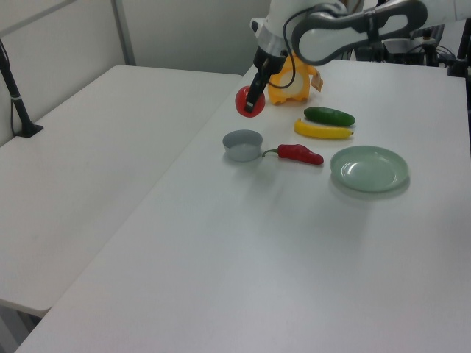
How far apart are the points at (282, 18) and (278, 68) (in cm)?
13.0
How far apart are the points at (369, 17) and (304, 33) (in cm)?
12.7
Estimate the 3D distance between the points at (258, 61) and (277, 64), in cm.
4.6
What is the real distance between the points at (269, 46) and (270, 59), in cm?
3.6
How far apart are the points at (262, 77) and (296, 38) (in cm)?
18.9
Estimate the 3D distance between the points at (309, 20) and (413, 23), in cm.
19.6
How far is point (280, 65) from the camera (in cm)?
107.2
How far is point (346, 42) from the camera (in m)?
0.89
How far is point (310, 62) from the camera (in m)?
0.94
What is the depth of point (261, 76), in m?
1.09
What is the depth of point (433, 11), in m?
0.84
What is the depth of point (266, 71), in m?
1.08
